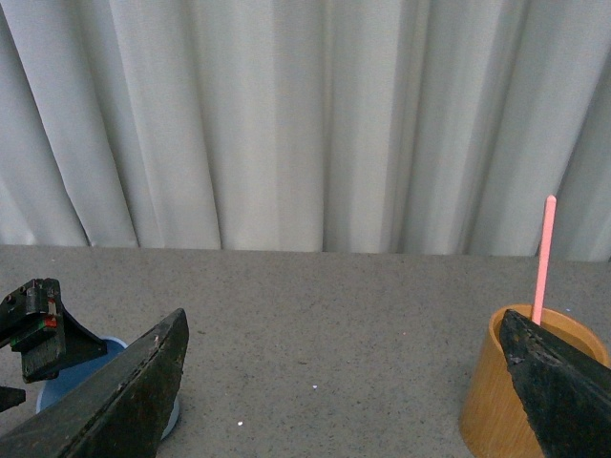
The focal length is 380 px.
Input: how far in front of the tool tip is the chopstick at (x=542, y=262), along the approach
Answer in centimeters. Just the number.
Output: 18.6
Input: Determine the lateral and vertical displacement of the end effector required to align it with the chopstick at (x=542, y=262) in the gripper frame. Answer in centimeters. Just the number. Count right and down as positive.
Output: +18.9, +10.9
